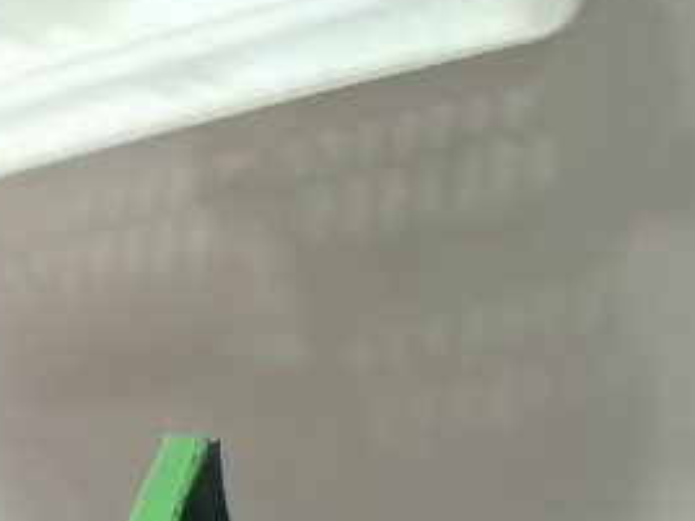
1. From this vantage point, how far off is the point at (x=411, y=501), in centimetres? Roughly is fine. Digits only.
28
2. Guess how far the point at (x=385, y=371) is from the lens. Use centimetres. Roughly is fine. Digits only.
28
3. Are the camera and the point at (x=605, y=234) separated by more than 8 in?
Yes
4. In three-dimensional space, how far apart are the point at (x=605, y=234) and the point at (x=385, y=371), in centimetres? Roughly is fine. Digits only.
8
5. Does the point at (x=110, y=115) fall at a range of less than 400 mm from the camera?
Yes
